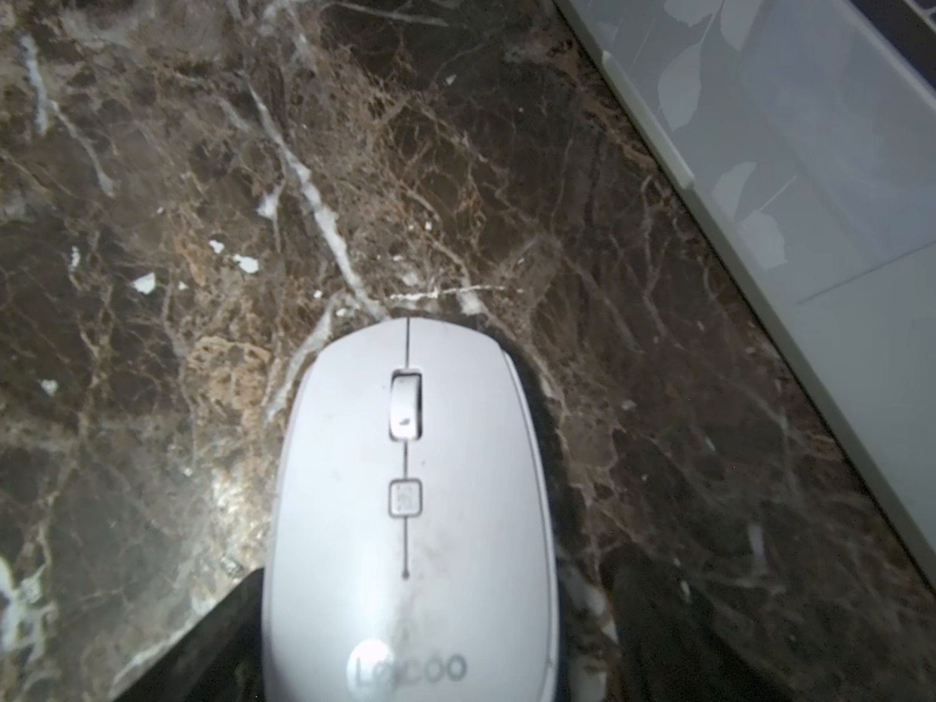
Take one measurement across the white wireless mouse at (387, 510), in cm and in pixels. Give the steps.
Real size ≈ 5.5 cm
Opposite edges: (274, 510), (548, 510)
Size in pixels = 548 − 274 = 274 px
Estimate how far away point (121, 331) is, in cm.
11.7
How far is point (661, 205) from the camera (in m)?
0.127
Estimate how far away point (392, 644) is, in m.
0.069
